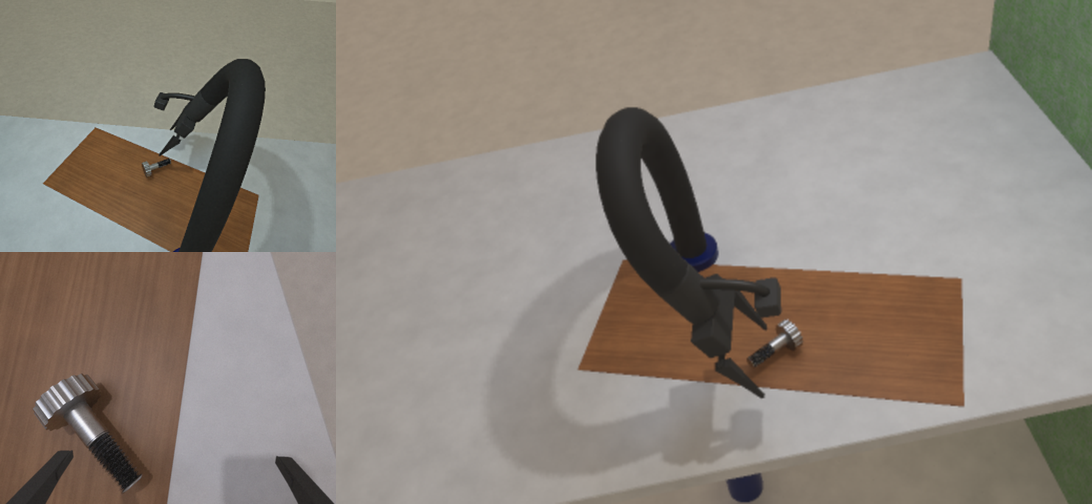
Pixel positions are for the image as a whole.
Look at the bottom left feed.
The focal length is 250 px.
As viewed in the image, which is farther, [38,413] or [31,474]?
[31,474]

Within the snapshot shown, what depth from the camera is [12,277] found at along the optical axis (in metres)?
0.241

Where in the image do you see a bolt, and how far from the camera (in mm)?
(85, 424), 177 mm

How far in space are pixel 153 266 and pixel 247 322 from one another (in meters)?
0.099

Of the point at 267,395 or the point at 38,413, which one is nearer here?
the point at 38,413

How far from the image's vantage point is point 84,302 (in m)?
0.229

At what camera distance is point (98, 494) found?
7.90 inches

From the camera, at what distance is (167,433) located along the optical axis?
202 millimetres

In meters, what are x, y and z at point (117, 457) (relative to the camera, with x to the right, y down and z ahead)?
(-0.036, 0.056, 0.176)

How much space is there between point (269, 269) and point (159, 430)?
167 mm

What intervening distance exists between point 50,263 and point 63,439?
16.7 cm

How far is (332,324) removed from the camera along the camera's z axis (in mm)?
1016

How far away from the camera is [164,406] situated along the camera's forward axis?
8.11 inches

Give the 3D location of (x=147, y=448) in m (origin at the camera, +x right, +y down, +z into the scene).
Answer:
(-0.017, 0.058, 0.202)

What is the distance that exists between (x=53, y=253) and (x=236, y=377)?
0.209m

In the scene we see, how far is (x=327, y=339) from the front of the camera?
3.309ft

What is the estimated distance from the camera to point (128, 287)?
22.6 centimetres

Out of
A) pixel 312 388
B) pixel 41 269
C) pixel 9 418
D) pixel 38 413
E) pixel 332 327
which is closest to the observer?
pixel 38 413
